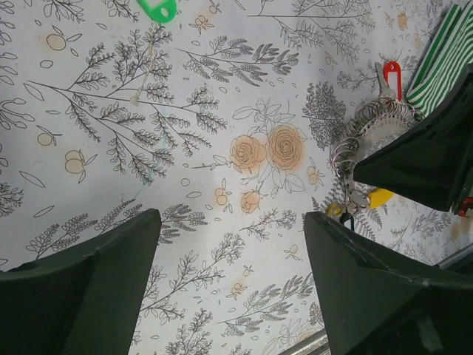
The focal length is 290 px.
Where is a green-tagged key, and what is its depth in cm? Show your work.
Position in the image: (163, 12)
Edge pixels: (145, 11), (176, 11)
Apparent span = 176 - 145 = 31 px
Actual span ≈ 2.1 cm
Distance = focal length · actual span / apparent span = 290 · 2.1 / 31 = 19.6 cm
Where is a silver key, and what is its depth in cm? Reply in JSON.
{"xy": [388, 92], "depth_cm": 32.4}
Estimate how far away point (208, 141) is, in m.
0.210
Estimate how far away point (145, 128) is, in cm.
18.6
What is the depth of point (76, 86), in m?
0.165
